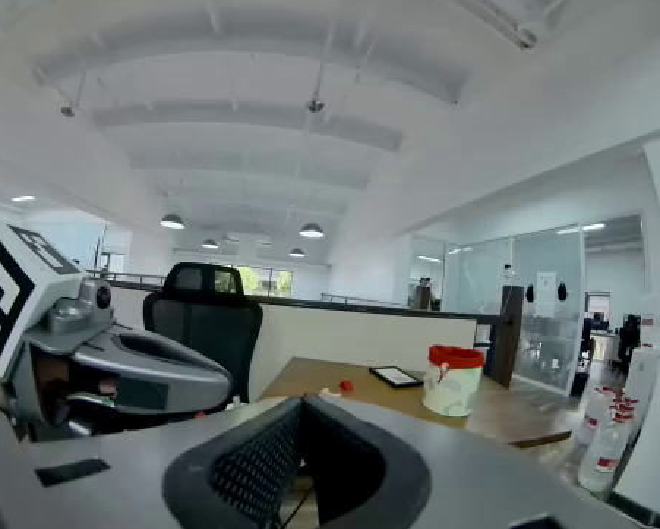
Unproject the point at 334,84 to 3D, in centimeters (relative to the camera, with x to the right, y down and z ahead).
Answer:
(11.2, -245.2, 260.9)

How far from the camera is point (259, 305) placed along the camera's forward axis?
0.978 m

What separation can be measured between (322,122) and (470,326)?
11.518 feet

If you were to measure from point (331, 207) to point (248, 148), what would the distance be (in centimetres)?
255.3

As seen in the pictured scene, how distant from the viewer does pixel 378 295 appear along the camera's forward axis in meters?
4.465

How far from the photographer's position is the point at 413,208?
3283 mm

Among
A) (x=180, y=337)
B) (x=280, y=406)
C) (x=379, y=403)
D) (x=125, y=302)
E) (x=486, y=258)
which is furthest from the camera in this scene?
(x=486, y=258)

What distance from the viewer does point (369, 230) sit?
15.884 feet

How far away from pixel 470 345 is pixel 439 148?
8.401ft

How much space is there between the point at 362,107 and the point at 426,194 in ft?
5.211

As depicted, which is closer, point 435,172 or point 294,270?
point 435,172

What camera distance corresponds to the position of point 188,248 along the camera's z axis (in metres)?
5.504

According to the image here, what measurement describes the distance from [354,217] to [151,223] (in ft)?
17.602

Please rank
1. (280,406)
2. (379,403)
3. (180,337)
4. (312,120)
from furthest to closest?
(312,120), (180,337), (379,403), (280,406)

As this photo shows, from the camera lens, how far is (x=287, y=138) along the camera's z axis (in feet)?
11.979

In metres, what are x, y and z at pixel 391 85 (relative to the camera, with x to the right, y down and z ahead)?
(0.780, -2.161, 2.302)

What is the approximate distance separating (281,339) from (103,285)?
101.0 centimetres

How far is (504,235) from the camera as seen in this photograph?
347.4 cm

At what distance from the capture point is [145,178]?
4.045 m

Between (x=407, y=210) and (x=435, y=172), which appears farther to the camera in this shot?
(x=407, y=210)

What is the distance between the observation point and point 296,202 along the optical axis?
550.5cm

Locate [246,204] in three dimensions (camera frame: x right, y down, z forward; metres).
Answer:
(-2.102, -1.566, 5.354)

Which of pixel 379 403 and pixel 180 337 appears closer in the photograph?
pixel 379 403
